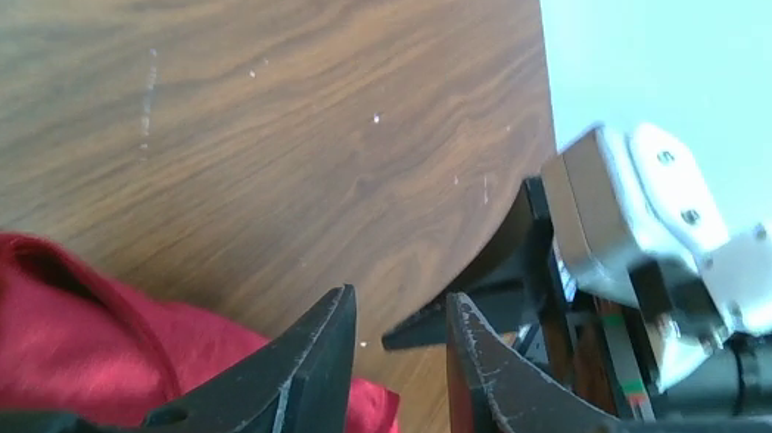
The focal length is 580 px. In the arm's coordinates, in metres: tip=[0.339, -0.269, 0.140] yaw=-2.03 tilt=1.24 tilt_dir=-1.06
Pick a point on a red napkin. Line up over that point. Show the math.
Red napkin: at (49, 335)
Spot straight below the gripper: (113, 280)
Gap right in the picture: about -0.039 m
Gap up in the picture: about -0.011 m
Picture right, in the arm's axes = (cos(yaw), sin(yaw)) = (cos(-2.03), sin(-2.03)) = (-0.443, -0.896)
Picture up, in the arm's axes = (-sin(yaw), cos(yaw)) = (0.896, -0.443)
Move = gap right * picture right + gap up * picture up = -0.039 * (-0.443, -0.896) + (-0.011) * (0.896, -0.443) = (0.007, 0.040) m
Target = tip + move = (0.339, -0.269) + (0.007, 0.040) = (0.346, -0.229) m
Distance to move = sqrt(0.007^2 + 0.040^2) = 0.041 m
Lined up already (within 0.02 m)? 0.041 >= 0.02, so no
